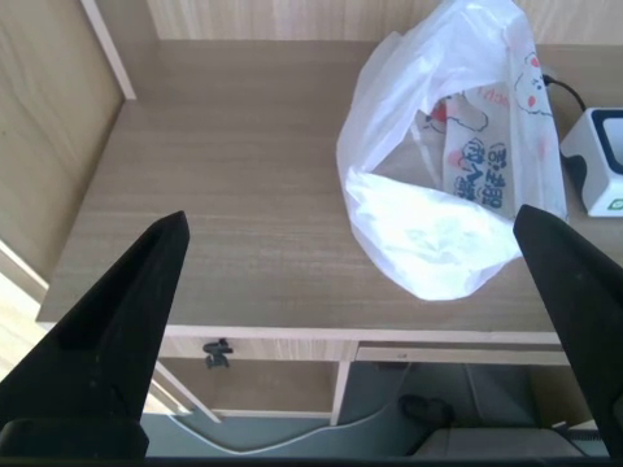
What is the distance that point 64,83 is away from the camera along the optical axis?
1.559ft

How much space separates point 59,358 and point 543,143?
19.09 inches

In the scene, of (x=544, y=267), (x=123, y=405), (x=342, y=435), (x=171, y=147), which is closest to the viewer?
(x=123, y=405)

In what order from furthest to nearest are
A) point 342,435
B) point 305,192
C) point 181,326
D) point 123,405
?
1. point 342,435
2. point 305,192
3. point 181,326
4. point 123,405

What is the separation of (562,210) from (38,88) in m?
0.54

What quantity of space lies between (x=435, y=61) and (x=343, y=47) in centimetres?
31.1

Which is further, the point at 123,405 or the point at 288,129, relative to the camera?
the point at 288,129

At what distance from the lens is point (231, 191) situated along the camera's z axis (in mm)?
497

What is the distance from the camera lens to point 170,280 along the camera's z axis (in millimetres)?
113

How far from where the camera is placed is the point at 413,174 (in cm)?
51.0

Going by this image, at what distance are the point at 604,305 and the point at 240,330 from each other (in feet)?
1.15

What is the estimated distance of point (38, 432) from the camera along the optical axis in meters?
0.06

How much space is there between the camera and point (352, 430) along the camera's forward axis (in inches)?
39.47

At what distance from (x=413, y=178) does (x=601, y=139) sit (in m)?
0.20

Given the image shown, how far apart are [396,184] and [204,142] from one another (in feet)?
1.02

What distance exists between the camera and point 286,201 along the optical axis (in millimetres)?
489

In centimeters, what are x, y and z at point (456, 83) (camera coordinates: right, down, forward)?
(18.2, -18.8, 54.3)

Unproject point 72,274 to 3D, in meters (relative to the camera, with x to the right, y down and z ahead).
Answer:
(-0.246, 0.042, 0.436)

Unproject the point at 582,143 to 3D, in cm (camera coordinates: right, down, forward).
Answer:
(30.7, -10.2, 48.6)

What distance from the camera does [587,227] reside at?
18.66 inches

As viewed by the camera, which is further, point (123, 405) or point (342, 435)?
point (342, 435)

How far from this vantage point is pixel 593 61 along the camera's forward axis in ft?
2.11
